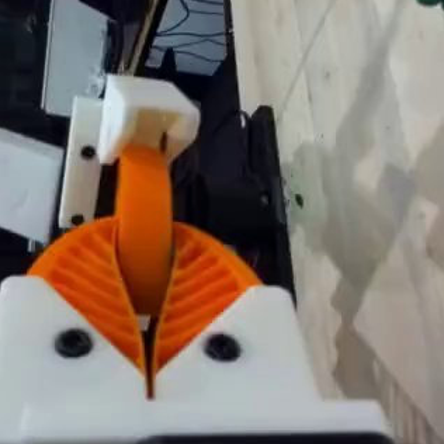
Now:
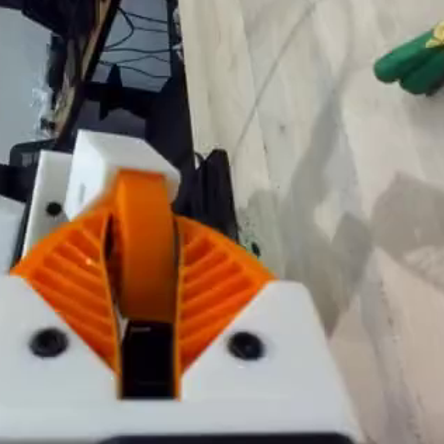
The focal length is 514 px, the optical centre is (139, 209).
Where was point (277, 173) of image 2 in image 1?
[322, 124]
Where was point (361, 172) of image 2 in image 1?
[405, 109]
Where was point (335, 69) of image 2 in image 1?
[382, 14]
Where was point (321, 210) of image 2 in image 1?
[364, 154]
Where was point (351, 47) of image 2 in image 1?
out of view
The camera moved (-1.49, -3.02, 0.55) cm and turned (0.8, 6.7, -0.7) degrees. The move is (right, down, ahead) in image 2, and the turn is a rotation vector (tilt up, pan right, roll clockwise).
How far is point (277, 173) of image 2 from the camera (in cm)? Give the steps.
Match in image 1: (322, 124)
Lens distortion: small
Without the rotation = (322, 124) rotated by (-0.8, -6.7, 0.7) degrees = (257, 136)
Parallax in y = 136 - 173 = -37 px
Pixels from centre = 136 - 209 = -73 px
Depth = (focal length * move down - pixels from centre * move ahead) / parallax = (514 * (-3.02) - (-73) * 0.55) / (-37) = (-1552.28 - (-40.15)) / (-37) = -1512.13 / (-37) = 40.9 cm
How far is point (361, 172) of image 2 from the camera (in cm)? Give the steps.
Match in image 1: (405, 109)
Lens distortion: small
Without the rotation = (405, 109) rotated by (-0.8, -6.7, 0.7) degrees = (333, 124)
Parallax in y = 124 - 172 = -48 px
Pixels from centre = 124 - 209 = -85 px
Depth = (focal length * move down - pixels from centre * move ahead) / parallax = (514 * (-3.02) - (-85) * 0.55) / (-48) = (-1552.28 - (-46.75)) / (-48) = -1505.53 / (-48) = 31.4 cm
